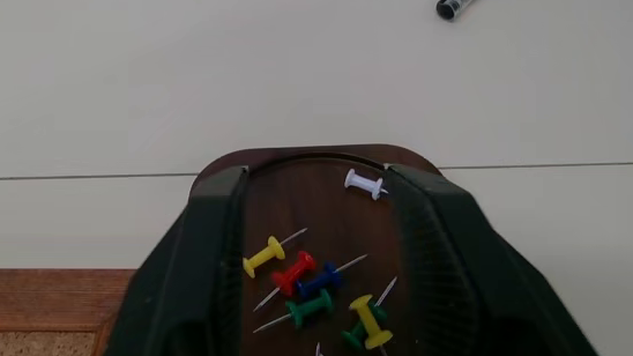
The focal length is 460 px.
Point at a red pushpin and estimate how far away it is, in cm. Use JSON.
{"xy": [288, 281], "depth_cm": 15.4}
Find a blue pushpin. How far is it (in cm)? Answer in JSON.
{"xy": [330, 277], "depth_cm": 15.5}
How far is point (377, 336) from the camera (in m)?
0.143
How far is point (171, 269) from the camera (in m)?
0.063
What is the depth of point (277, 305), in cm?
15.3
